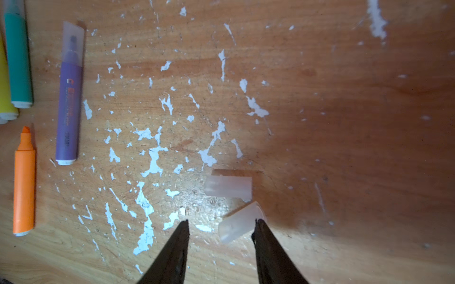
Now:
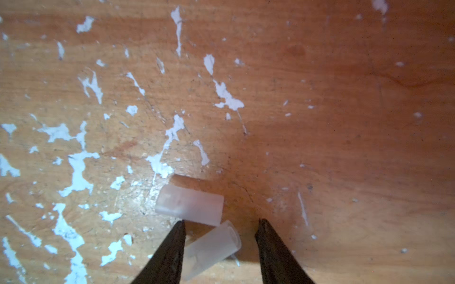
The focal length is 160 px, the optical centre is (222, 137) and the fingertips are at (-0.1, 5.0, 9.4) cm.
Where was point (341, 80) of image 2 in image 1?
[348, 92]
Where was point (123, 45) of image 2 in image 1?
[187, 76]
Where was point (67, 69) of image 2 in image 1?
[153, 93]
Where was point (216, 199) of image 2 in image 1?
[247, 183]
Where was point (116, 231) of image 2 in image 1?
[174, 204]
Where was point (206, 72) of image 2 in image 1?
[241, 91]
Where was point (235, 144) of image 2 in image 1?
[262, 142]
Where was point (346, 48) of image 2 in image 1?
[351, 67]
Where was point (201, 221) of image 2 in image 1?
[237, 198]
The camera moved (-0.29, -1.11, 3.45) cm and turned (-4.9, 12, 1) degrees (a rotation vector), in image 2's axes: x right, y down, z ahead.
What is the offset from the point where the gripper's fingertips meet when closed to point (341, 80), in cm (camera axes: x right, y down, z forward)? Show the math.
In image 1: (348, 92)
Lens distortion: small
Without the rotation = (348, 92) rotated by (4.9, -12, -1) degrees = (302, 82)
Disparity in x = 302 − 341 = -39 px
Pixels from centre = 302 − 222 = 80 px
Depth = (focal length × move right − pixels from centre × move ahead) / disparity = (160 × (-0.29) − 80 × 3.45) / (-39) = (-46.4 − 276) / (-39) = -322.4 / (-39) = 8.3 cm
Right of the camera ≈ 6.2 cm
Down from the camera ≈ -2.8 cm
From the fingertips = (right, down, depth) − fingertips = (6.2, -2.8, 8.3) − (-0.1, 5.0, 9.4) = (6.3, -7.8, -1.1) cm
Between the fingers? no
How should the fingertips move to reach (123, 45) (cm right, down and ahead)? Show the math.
In image 1: (187, 76)
Lens distortion: small
Without the rotation = (187, 76) rotated by (4.9, -12, -1) degrees = (146, 55)
Disparity in x = 146 − 123 = 23 px
Pixels from centre = 146 − 222 = -76 px
Depth = (focal length × move right − pixels from centre × move ahead) / disparity = (160 × (-0.29) − (-76) × 3.45) / 23 = (-46.4 − (-262.2)) / 23 = 215.8 / 23 = 9.4 cm
Right of the camera ≈ -5.8 cm
Down from the camera ≈ -5.1 cm
From the fingertips = (right, down, depth) − fingertips = (-5.8, -5.1, 9.4) − (-0.1, 5.0, 9.4) = (-5.7, -10.1, 0.0) cm
Between the fingers? no
